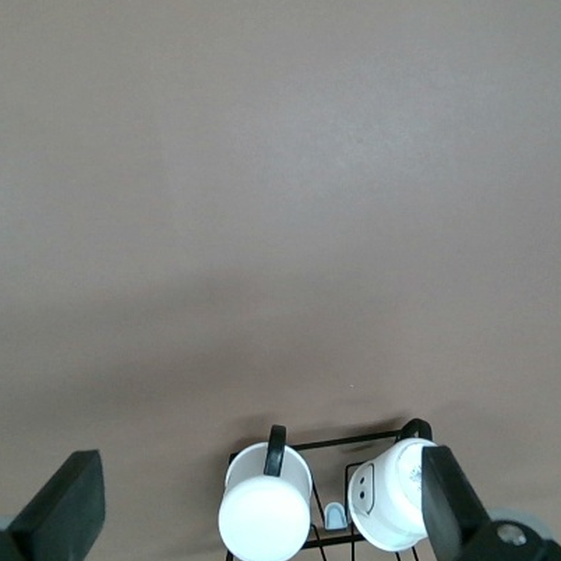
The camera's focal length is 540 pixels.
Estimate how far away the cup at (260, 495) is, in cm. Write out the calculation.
Actual size ≈ 8.5 cm
Edges: (224, 494), (308, 497)
Size in the image = √((308 − 224)² + (497 − 494)²) = 84 px
Depth = focal length × actual size / size in the image = 540 × 8.5 / 84 = 54.6 cm
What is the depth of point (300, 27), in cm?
59.9
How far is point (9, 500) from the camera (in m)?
0.658
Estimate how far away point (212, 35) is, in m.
0.597
